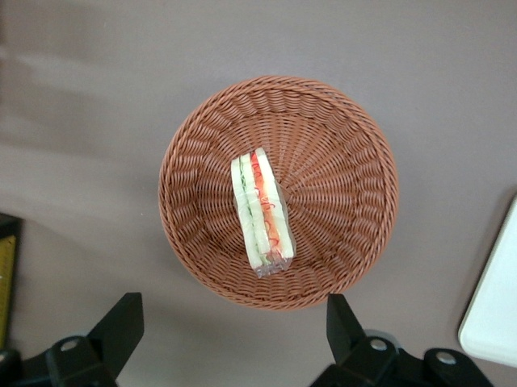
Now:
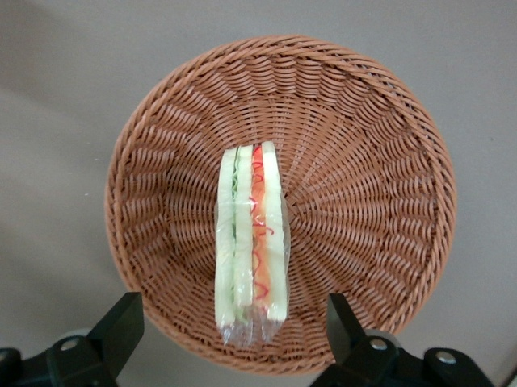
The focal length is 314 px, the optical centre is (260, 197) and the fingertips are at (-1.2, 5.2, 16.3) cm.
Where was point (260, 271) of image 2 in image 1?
[271, 230]
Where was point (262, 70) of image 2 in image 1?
[243, 102]
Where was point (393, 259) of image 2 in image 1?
[366, 208]
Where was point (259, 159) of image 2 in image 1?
[256, 161]
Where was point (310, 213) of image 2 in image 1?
[300, 190]
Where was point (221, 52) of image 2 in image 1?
[215, 98]
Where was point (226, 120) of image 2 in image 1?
[227, 140]
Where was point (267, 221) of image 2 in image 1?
[269, 199]
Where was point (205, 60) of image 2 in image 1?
[206, 106]
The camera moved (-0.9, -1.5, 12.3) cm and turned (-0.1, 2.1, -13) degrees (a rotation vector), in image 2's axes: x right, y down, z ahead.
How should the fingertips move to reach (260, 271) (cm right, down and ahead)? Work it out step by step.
In image 1: (271, 230)
Lens distortion: small
Corrected for the turn = (271, 230) rotated by (0.1, -2.1, 13) degrees = (252, 230)
Shift in y = 230 − 271 = -41 px
Pixels from centre = 230 − 197 = 33 px
Depth = (focal length × move down − pixels from centre × move ahead) ÷ shift = (314 × (-1.5) − 33 × 12.3) ÷ (-41) = (-471 − 405.9) ÷ (-41) = -876.9 ÷ (-41) = 21.4 cm
Right of the camera = (x − centre x) × depth ÷ focal length = (260 − 260) × 21.4 ÷ 314 = 0.0 cm
Down from the camera = (y − centre y) × depth ÷ focal length = (271 − 197) × 21.4 ÷ 314 = 5.0 cm
Offset = (right, down, depth) − fingertips = (0.0, 5.0, 21.4) − (-1.2, 5.2, 16.3) = (1.2, -0.2, 5.1) cm
Between the fingers? no
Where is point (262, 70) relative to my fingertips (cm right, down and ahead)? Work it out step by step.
In image 1: (243, 102)
Lens distortion: small
Corrected for the turn = (243, 102) rotated by (0.1, -2.1, 13) degrees = (253, 99)
Shift in y = 99 − 70 = 29 px
Pixels from centre = 99 − 197 = -98 px
Depth = (focal length × move down − pixels from centre × move ahead) ÷ shift = (314 × (-1.5) − (-98) × 12.3) ÷ 29 = (-471 − (-1205.4)) ÷ 29 = 734.4 ÷ 29 = 25.3 cm
Right of the camera = (x − centre x) × depth ÷ focal length = (262 − 260) × 25.3 ÷ 314 = 0.2 cm
Down from the camera = (y − centre y) × depth ÷ focal length = (70 − 197) × 25.3 ÷ 314 = -10.2 cm
Offset = (right, down, depth) − fingertips = (0.2, -10.2, 25.3) − (-1.2, 5.2, 16.3) = (1.4, -15.4, 9.0) cm
Between the fingers? no
